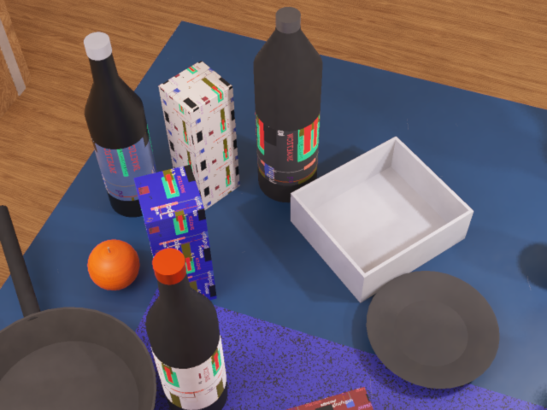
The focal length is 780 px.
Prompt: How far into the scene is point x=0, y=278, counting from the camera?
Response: 1790 mm

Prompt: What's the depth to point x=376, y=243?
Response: 1098 mm

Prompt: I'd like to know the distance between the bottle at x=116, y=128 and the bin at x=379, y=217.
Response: 394 mm

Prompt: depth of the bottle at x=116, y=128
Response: 985 mm

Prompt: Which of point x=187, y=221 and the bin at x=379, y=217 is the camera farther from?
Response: The bin at x=379, y=217

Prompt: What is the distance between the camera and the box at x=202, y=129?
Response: 1015 mm

